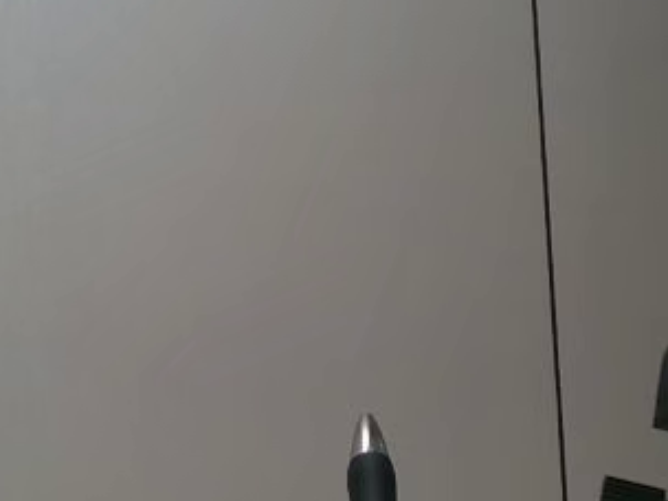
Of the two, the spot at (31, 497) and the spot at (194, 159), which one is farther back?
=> spot at (194, 159)
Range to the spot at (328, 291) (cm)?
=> 46.1
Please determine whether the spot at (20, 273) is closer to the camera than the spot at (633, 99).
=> Yep
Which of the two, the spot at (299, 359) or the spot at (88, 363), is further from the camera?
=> spot at (299, 359)
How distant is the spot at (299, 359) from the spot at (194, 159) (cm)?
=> 11.3
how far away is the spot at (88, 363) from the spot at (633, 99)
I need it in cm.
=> 42.3
